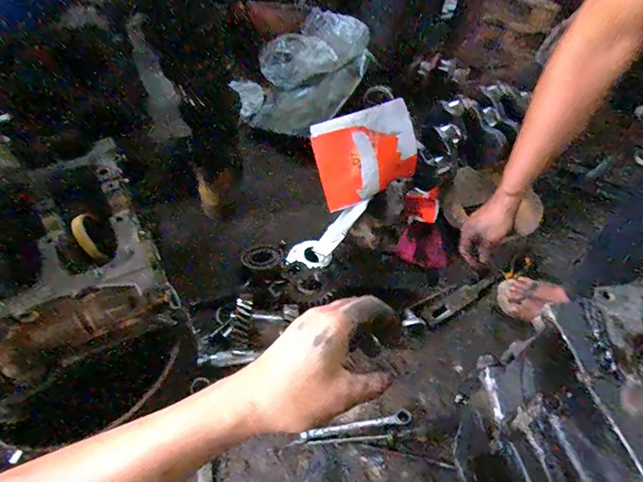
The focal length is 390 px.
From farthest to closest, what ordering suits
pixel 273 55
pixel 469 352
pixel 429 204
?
pixel 273 55
pixel 429 204
pixel 469 352

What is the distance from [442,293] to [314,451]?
44.6cm

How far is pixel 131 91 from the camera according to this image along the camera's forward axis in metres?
0.49

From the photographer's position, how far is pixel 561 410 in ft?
1.42

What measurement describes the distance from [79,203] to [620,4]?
72.2cm

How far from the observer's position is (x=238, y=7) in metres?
1.20

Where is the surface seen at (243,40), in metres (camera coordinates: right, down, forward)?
(-0.252, -0.651, 1.271)

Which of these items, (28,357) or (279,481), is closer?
(28,357)

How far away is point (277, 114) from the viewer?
1275mm

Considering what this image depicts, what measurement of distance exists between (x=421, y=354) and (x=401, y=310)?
100mm

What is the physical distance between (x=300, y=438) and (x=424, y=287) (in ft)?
1.42

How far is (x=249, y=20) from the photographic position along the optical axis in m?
1.25

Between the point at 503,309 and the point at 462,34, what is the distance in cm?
108.3

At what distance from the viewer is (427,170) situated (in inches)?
34.04

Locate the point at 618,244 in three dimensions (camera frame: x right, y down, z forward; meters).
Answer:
(0.657, 0.008, 0.867)

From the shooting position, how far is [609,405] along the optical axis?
0.39 meters

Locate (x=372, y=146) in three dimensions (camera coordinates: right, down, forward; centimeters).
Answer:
(9.7, -17.8, 73.8)

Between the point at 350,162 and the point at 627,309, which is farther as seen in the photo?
the point at 350,162

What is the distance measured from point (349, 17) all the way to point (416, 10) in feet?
0.98

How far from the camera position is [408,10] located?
1.53 meters

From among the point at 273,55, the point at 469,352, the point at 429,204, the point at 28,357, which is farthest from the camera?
the point at 273,55

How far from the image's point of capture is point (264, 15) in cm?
127.7

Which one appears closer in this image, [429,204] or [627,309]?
[627,309]
